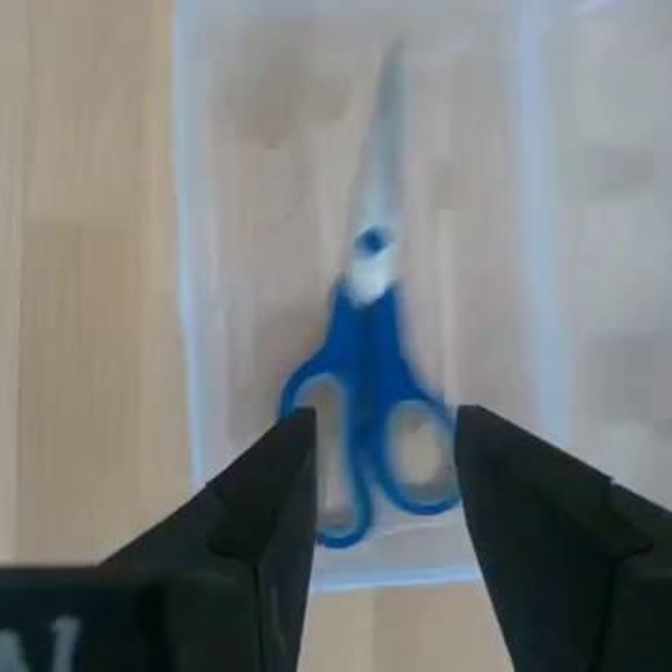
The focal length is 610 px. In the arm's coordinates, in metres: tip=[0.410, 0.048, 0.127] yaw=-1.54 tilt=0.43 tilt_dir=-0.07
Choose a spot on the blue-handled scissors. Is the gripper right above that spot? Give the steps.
Blue-handled scissors: pixel (370, 381)
Where the gripper would land: (337, 398)
Offset right in the image ≈ 0.013 m
Offset up in the image ≈ 0.007 m
Image right, in the arm's axes = (cos(yaw), sin(yaw)) = (cos(-1.54), sin(-1.54)) = (0.031, -1.000)
Image up, in the arm's axes = (-sin(yaw), cos(yaw)) = (1.000, 0.031)
Move = offset right × image right + offset up × image up = 0.013 × (0.031, -1.000) + 0.007 × (1.000, 0.031) = (0.007, -0.013) m
Target = tip + move = (0.410, 0.048) + (0.007, -0.013) = (0.417, 0.035) m
Distance to move = √(0.007² + (-0.013)²) = 0.015 m
Lined up (within 0.02 m)? 0.015 < 0.02, so yes
